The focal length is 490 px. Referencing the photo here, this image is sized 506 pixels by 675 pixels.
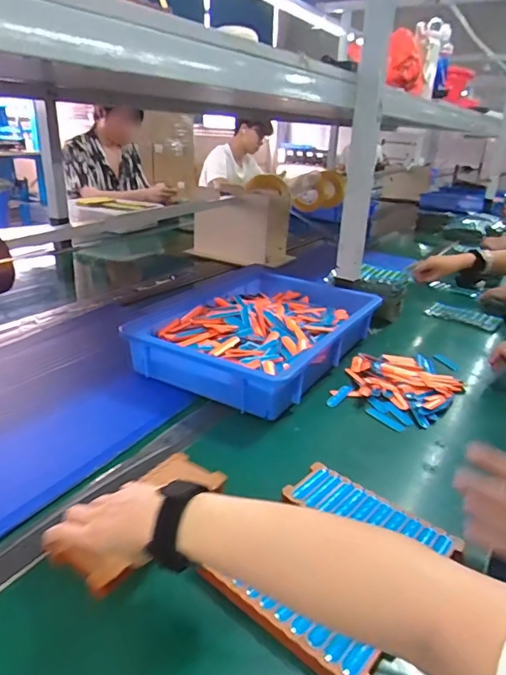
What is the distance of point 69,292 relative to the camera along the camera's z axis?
1.55m

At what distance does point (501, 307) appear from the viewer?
127.0 cm

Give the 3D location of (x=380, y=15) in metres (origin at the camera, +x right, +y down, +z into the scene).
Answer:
(0.210, -0.532, 0.809)

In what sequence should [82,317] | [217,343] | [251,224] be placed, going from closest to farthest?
[217,343] → [82,317] → [251,224]

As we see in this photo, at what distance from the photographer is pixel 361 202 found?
935 mm

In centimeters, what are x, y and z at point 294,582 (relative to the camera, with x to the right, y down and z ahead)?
(2.4, 14.2, 28.3)

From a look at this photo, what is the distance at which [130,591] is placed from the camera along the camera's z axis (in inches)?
16.47

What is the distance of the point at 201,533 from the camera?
1.061ft

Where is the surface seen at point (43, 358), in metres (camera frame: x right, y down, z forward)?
(-0.354, 0.036, 0.827)

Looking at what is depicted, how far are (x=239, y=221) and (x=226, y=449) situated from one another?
36.97 inches

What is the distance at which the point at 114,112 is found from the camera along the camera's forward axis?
7.182ft

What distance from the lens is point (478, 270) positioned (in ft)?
4.60

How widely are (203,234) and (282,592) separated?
1322mm

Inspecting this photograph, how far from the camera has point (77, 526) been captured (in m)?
0.42

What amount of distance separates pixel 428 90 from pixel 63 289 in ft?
3.98

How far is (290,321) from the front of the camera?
860 millimetres

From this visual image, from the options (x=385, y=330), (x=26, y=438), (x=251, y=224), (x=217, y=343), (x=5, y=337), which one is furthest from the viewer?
(x=251, y=224)

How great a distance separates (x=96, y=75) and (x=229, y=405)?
1.94 meters

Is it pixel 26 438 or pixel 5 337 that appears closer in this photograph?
pixel 26 438

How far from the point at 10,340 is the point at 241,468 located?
1.709ft

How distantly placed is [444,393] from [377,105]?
52.0 centimetres

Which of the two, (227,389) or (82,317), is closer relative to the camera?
(227,389)

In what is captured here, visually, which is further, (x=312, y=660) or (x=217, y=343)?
(x=217, y=343)
